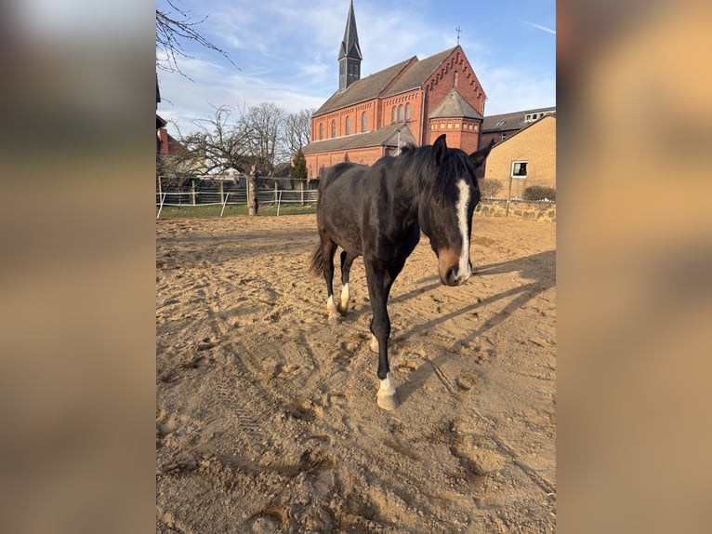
the horse near (395,229) distance from lens = 2.63 meters
